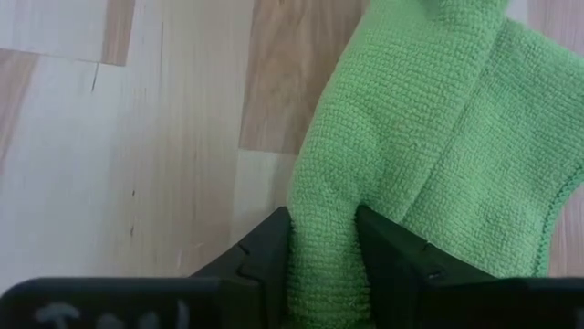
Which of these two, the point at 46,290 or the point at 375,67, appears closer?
the point at 46,290

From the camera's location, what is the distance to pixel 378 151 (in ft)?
0.317

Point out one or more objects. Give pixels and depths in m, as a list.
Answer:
- green towel (326, 186): 0.093 m

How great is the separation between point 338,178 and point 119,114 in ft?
0.243

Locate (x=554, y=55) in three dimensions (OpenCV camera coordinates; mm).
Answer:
(97, -41, 109)

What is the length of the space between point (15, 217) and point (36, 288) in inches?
3.01

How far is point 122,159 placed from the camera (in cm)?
9.5

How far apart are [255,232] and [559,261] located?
114 mm

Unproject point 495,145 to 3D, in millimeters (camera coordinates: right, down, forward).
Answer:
(74, -7, 107)

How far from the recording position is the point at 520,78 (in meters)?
0.109

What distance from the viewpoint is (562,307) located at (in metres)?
0.036

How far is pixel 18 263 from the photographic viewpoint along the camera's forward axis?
88 millimetres

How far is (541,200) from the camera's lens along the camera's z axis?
0.351 ft

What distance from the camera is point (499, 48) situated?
0.109 meters

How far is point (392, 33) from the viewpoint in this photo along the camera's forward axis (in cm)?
10.0

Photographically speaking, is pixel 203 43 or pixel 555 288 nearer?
pixel 555 288
